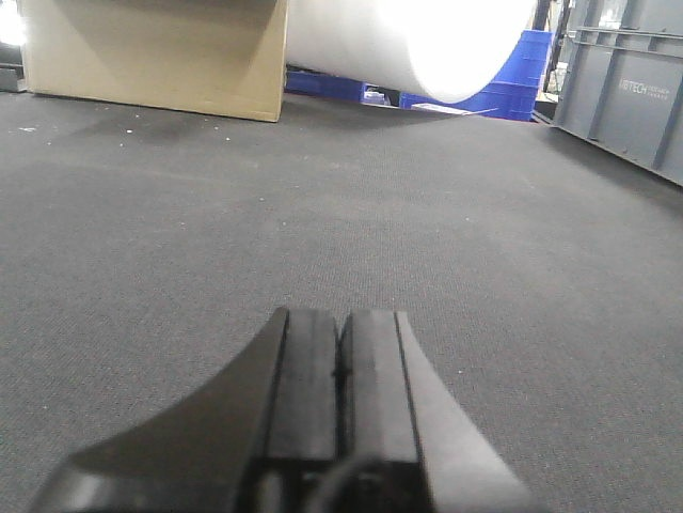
Distance from camera to point x=102, y=462: does it exceed 8.1 centimeters?
(A) No
(B) Yes
Answer: (A) No
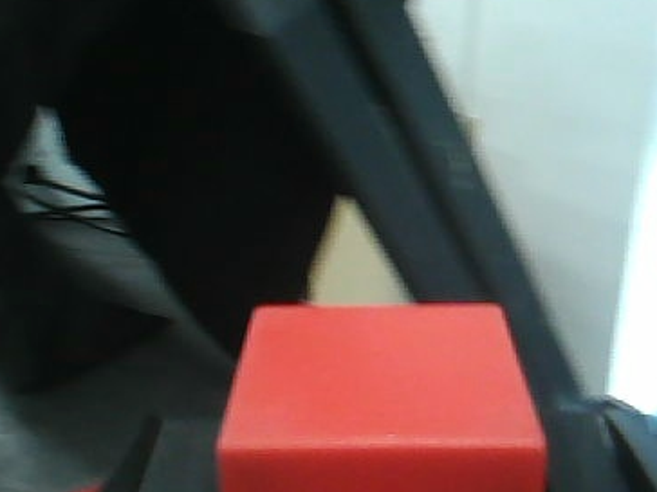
Distance from camera to point x=282, y=206: does it exceed 100 centimeters?
(A) No
(B) Yes
Answer: (A) No
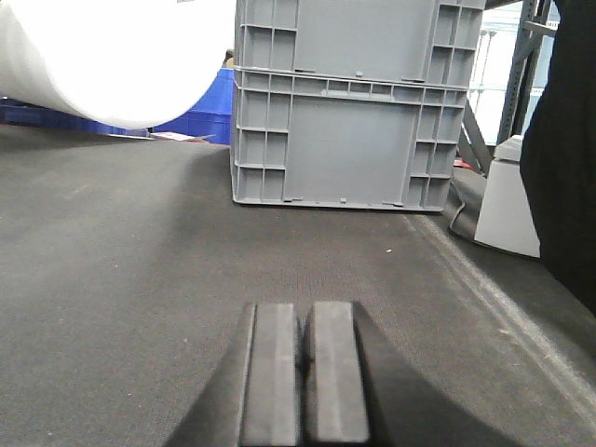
Distance from camera to point x=20, y=22: does it exceed 60 centimeters?
(A) No
(B) Yes
Answer: (B) Yes
